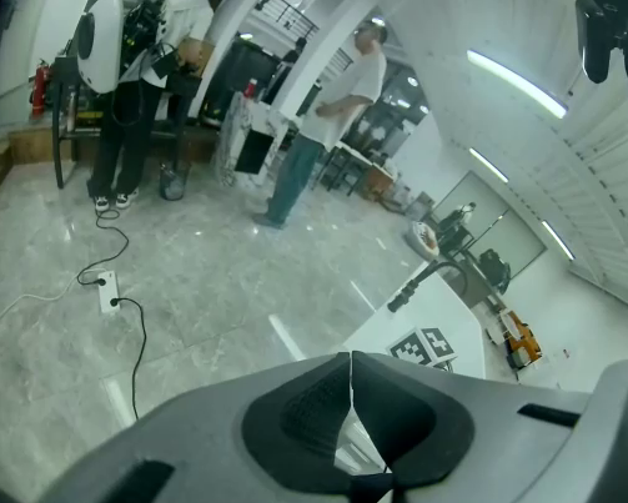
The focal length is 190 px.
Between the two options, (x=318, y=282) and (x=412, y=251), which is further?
(x=412, y=251)

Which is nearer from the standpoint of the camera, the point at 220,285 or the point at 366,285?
the point at 220,285

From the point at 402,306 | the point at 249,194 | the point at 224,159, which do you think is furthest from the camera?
the point at 249,194

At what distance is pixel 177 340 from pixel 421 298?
161.9 cm

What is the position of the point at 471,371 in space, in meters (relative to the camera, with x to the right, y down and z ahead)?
(0.912, 0.720, 0.765)

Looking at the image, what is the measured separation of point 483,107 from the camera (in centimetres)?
199.6

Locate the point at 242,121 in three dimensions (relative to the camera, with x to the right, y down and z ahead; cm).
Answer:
(-62.8, -109.0, 142.6)

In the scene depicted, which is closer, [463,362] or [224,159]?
[463,362]

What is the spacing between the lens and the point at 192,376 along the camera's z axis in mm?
671

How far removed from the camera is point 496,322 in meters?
3.202

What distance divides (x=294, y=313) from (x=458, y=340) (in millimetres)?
1301

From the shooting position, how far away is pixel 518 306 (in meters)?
3.201

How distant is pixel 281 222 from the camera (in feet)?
5.507

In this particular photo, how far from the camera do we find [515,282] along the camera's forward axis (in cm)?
331.5

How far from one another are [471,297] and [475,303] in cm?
9.7

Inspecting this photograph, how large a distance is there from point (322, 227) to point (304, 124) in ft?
3.674

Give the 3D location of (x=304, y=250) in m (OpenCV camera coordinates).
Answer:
(-0.089, -0.011, 1.679)

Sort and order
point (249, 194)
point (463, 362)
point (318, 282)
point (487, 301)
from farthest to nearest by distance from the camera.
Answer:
point (487, 301) > point (249, 194) > point (318, 282) > point (463, 362)

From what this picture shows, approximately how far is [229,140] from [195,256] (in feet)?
3.751

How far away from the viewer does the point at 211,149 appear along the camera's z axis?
6.069 feet

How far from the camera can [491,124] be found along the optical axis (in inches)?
85.68

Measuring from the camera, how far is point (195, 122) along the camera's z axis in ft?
5.533

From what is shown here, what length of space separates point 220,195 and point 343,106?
1253 mm
